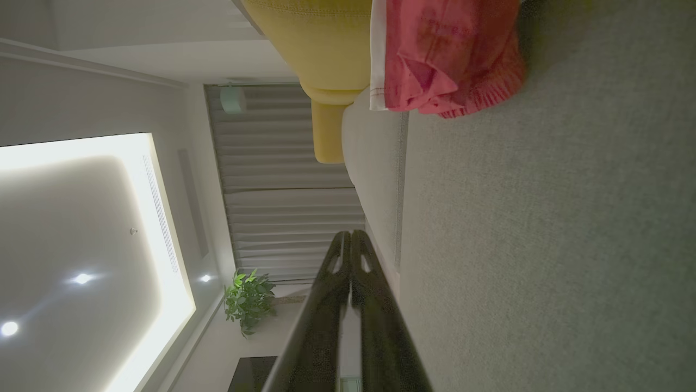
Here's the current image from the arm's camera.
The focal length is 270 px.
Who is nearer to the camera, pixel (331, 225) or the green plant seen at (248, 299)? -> green plant seen at (248, 299)
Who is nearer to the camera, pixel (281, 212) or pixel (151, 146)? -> pixel (151, 146)
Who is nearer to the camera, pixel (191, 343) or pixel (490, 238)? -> pixel (490, 238)
